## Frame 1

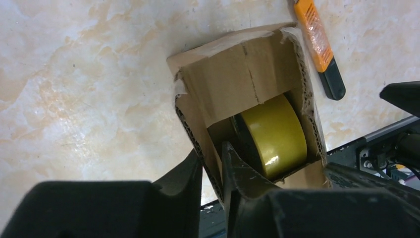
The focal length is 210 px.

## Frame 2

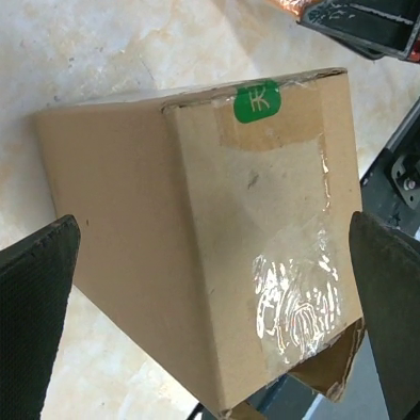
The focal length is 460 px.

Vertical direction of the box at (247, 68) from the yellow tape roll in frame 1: up
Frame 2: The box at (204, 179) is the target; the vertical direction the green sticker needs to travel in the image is down.
